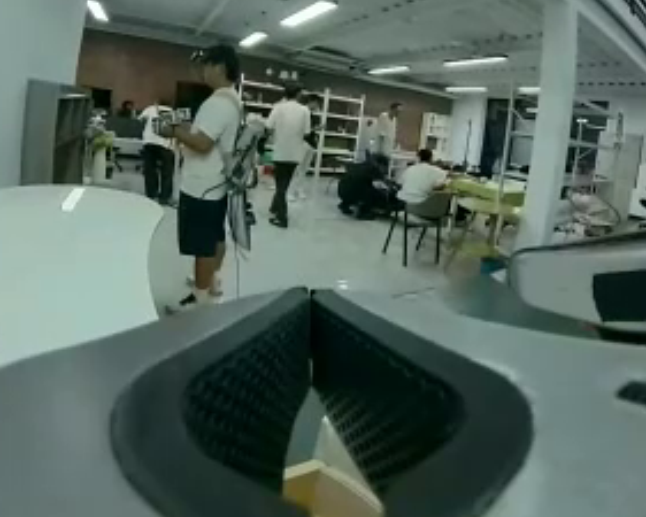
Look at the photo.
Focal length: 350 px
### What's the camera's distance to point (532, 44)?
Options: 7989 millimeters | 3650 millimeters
3650 millimeters

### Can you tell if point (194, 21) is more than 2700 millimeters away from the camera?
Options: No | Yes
Yes

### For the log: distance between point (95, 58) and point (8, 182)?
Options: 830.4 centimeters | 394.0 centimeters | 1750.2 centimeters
394.0 centimeters

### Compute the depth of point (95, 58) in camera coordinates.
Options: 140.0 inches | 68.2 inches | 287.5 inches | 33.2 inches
140.0 inches

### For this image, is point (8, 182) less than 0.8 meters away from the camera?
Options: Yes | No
No

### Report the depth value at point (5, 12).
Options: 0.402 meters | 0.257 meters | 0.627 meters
0.627 meters

